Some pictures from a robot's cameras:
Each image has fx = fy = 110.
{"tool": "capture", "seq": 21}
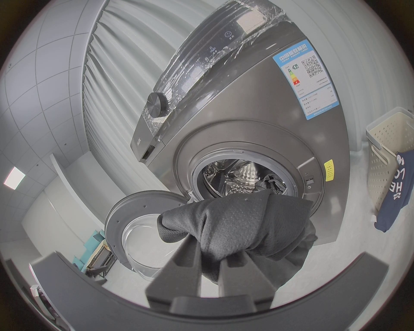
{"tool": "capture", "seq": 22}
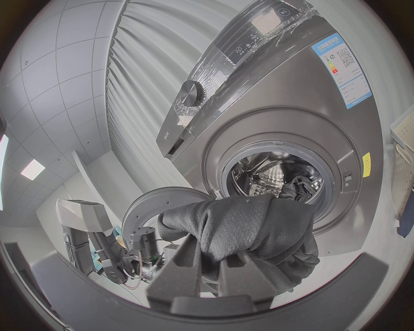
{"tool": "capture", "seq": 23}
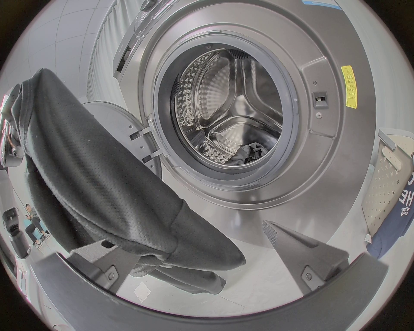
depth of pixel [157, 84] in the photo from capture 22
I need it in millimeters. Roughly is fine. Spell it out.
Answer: eight hundred forty-seven millimetres
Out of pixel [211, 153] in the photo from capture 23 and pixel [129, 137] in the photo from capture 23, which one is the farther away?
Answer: pixel [211, 153] in the photo from capture 23
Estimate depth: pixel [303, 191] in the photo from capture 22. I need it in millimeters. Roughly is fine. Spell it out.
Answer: three hundred seventy-six millimetres
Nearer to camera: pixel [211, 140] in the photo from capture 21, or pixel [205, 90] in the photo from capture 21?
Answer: pixel [205, 90] in the photo from capture 21
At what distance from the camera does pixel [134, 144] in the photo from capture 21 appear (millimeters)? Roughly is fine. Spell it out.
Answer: three hundred seventy-six millimetres
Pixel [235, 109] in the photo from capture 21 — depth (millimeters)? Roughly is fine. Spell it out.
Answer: one hundred seventy-seven millimetres
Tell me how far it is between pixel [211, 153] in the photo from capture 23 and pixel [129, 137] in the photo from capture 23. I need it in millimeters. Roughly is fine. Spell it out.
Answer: three hundred fifty-seven millimetres
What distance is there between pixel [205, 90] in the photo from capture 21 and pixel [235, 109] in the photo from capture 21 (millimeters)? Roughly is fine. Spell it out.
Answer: sixty-one millimetres
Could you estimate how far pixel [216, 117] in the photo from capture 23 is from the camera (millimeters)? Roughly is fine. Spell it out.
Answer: four hundred ninety-six millimetres
